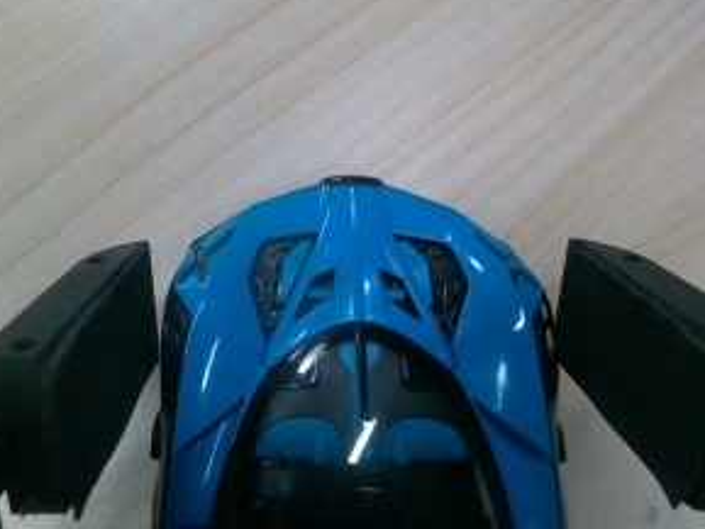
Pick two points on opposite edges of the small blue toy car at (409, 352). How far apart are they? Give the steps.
Real size ≈ 5.9 cm
Edges: (162, 352), (552, 352)
Size in pixels = 552 − 162 = 390 px
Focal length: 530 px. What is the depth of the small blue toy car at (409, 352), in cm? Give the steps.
Depth = focal length × real size ÷ size in pixels = 530 × 5.9 ÷ 390 = 8.0 cm
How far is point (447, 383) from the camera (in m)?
0.074
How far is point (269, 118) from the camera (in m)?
0.127
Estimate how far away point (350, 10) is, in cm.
13.6
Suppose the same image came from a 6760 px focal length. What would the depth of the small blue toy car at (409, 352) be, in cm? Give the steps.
Depth = focal length × real size ÷ size in pixels = 6760 × 5.9 ÷ 390 = 102.3 cm
